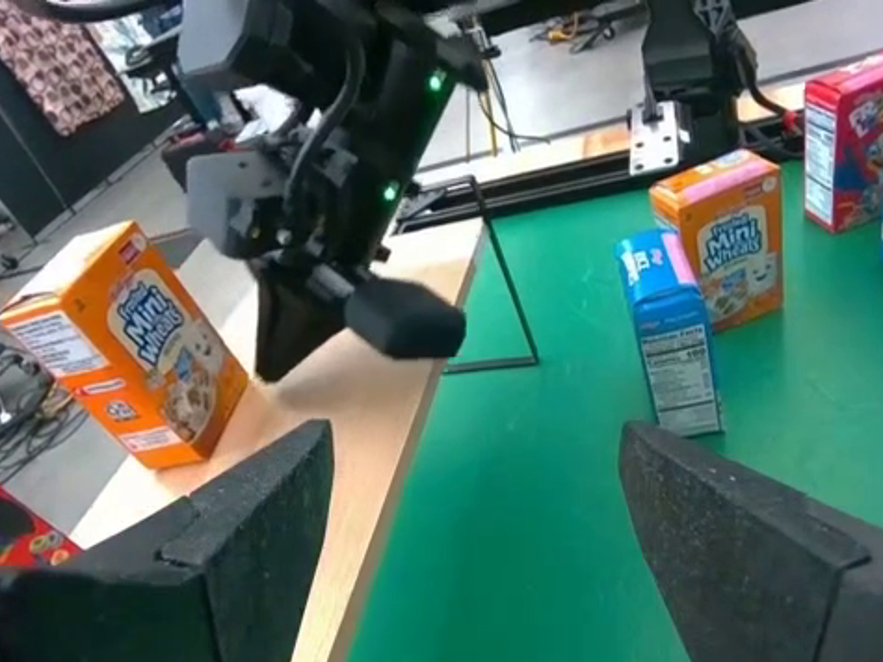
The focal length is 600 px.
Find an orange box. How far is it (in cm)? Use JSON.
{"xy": [106, 318], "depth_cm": 29.6}
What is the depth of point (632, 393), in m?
0.454
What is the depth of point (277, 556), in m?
0.078
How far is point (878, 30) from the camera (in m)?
2.533
